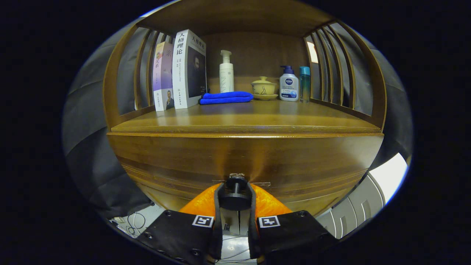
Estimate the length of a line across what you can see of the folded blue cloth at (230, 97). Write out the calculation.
True size ~ 13.2 cm
Opposite edges: (200, 99), (253, 96)
Size in the image = sqrt((253 - 200)**2 + (99 - 96)**2) = 53 px
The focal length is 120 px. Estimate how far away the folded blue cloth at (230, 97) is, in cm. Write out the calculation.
Depth = focal length * true size / size in the image = 120 * 13.2 / 53 = 29.9 cm
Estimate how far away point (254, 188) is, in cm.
12.3
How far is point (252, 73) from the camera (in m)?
0.38
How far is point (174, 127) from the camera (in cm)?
12.8
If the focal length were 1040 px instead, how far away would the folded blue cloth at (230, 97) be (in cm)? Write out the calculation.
Depth = focal length * true size / size in the image = 1040 * 13.2 / 53 = 259.0 cm
